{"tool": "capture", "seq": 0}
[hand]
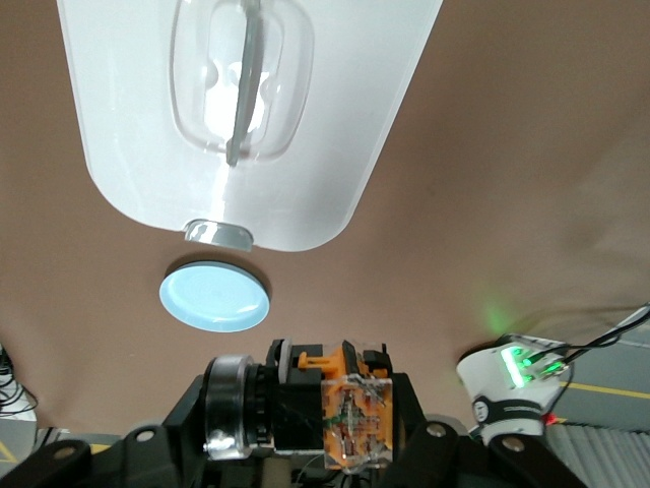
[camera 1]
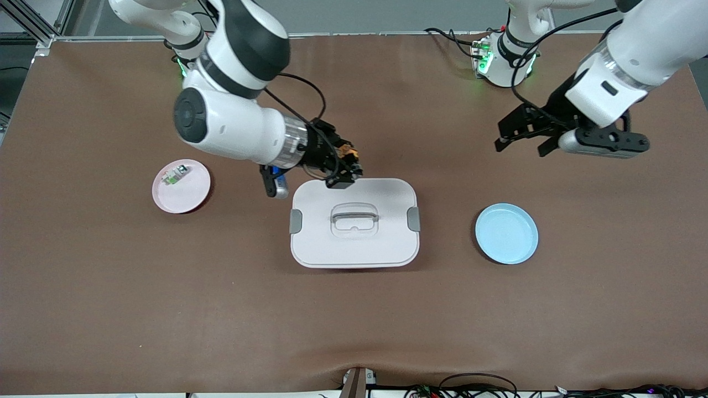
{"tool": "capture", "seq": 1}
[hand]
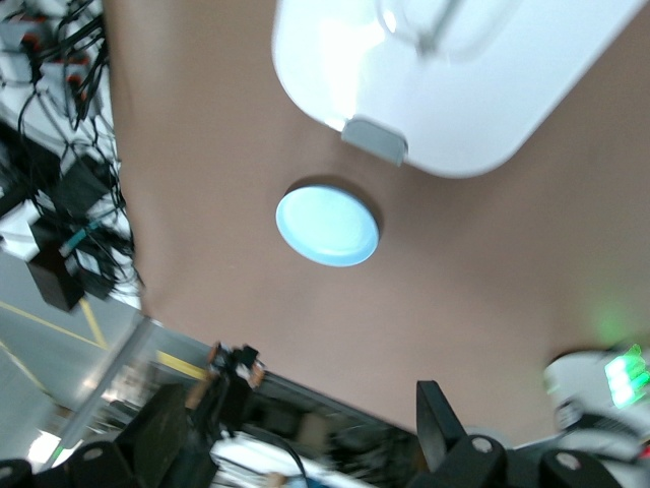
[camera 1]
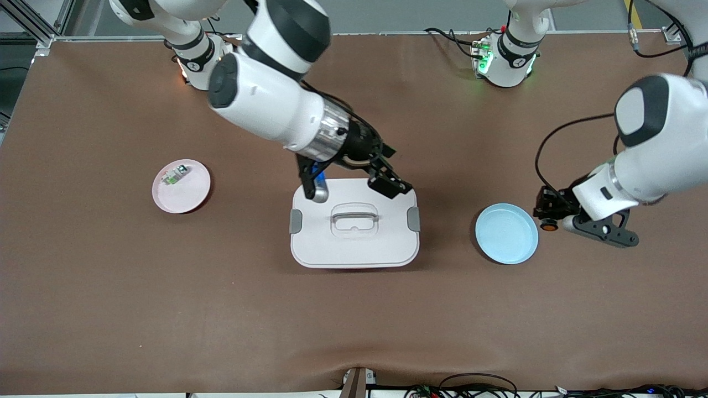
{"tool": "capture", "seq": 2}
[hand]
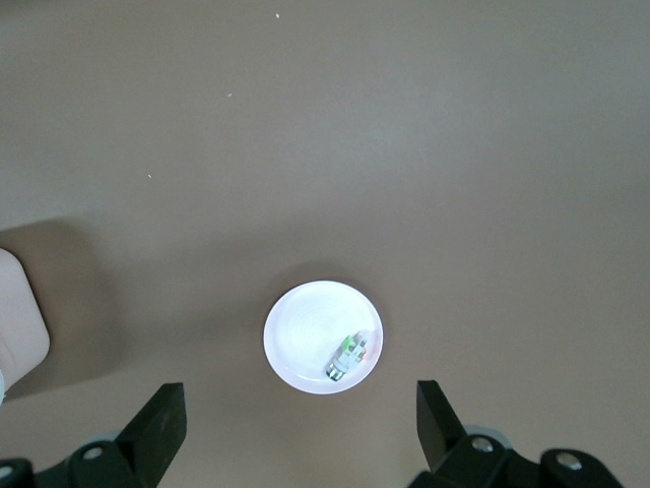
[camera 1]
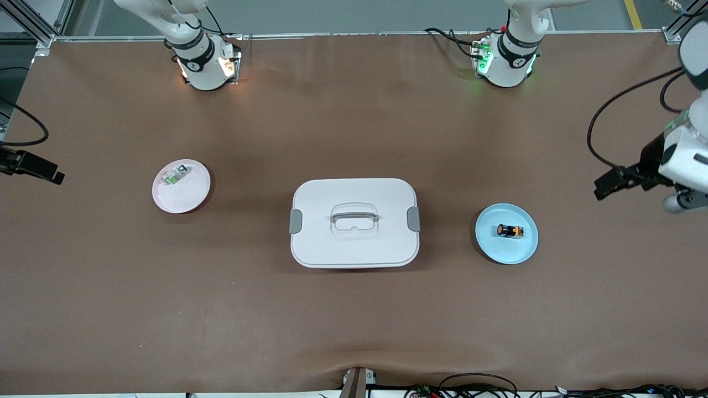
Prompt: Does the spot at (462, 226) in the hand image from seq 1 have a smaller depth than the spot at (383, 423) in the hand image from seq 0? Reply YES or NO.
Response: NO.

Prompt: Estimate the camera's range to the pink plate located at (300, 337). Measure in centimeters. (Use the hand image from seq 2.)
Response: 61.9

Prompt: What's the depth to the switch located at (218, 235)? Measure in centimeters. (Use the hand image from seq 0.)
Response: 38.1

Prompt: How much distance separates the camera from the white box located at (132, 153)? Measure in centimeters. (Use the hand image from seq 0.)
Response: 32.1

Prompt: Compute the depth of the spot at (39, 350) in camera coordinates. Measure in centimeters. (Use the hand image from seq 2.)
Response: 57.9

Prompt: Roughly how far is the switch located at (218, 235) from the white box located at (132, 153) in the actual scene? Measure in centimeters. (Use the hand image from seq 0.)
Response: 10.5

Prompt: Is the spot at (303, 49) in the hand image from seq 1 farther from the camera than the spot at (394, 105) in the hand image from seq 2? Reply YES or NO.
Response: NO.

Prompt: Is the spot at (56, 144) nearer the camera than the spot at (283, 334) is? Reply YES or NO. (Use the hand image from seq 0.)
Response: YES.

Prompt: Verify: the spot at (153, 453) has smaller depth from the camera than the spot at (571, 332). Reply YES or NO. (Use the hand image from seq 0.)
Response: YES.

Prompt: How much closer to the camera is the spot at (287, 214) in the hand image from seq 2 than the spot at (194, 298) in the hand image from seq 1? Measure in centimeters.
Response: 46.4

